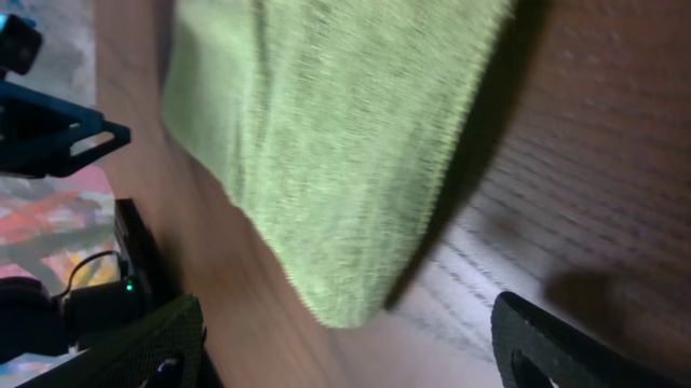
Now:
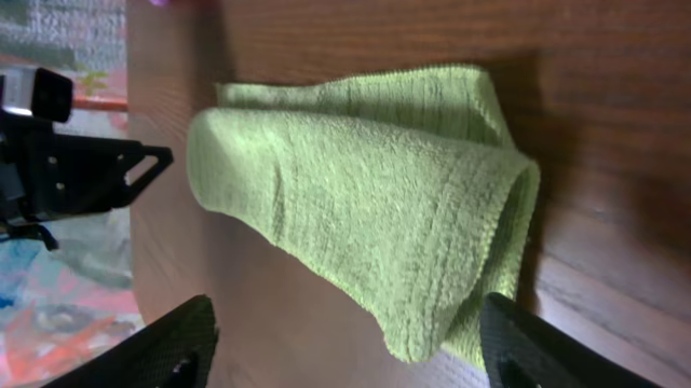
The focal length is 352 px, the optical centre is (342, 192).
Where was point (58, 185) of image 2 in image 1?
moved
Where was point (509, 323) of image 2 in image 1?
on the gripper
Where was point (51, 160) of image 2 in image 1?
moved
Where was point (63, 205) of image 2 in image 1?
moved
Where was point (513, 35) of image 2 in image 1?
out of view
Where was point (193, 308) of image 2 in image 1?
on the gripper
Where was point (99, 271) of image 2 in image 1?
hidden
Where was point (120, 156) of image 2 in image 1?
moved
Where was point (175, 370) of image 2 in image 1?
on the gripper
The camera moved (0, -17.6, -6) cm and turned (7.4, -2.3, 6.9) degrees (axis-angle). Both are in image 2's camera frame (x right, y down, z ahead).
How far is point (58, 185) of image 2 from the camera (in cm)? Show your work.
Match in image 1: it moved, so can't triangulate
Estimated depth ≈ 26.3 cm
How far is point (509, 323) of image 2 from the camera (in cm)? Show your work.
Match in image 1: it moves with the camera, so can't triangulate
Estimated depth ≈ 7.8 cm
